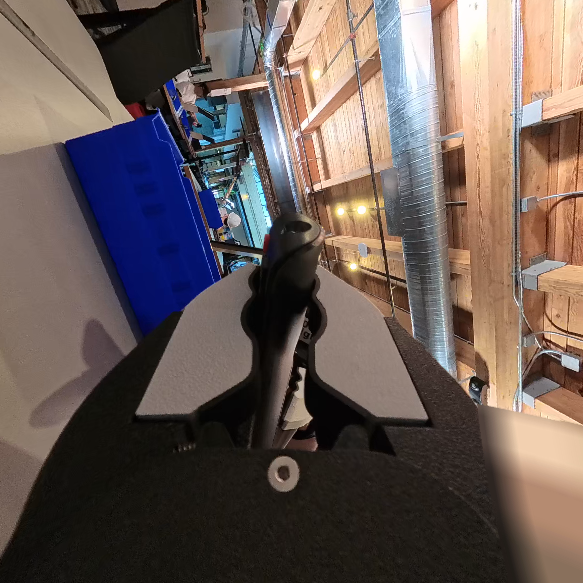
<question>Is the spot at pixel x=483, y=47 less than 1000 mm away from where the picture was taken?</question>
<answer>no</answer>
<question>The spot at pixel x=436, y=333 is how far from the camera? Answer in millimeters. Answer in a sentence.</question>
<answer>That's 2926 mm.</answer>
<question>What's the depth to the spot at pixel x=352, y=345? Answer in millimeters. Answer in a sentence.</question>
<answer>It's about 83 mm away.</answer>
